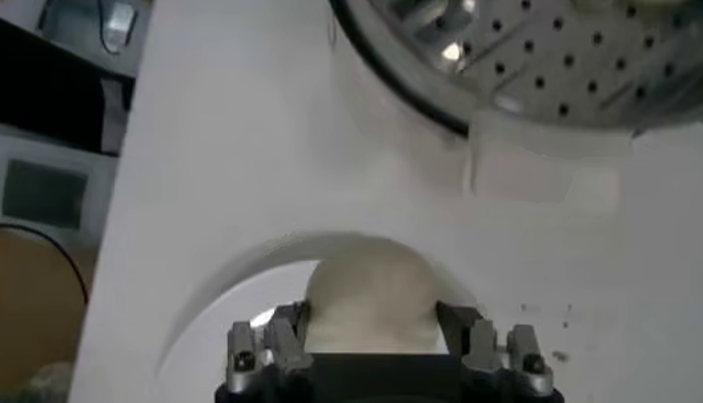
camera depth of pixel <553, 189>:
239 millimetres
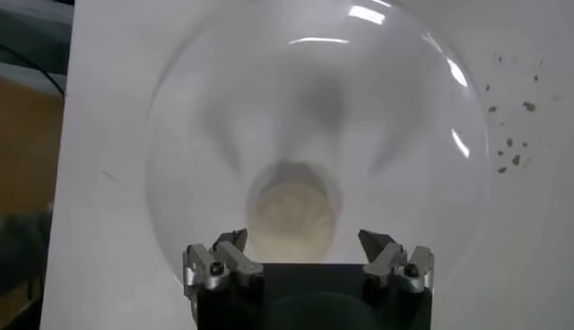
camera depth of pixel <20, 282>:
781 millimetres
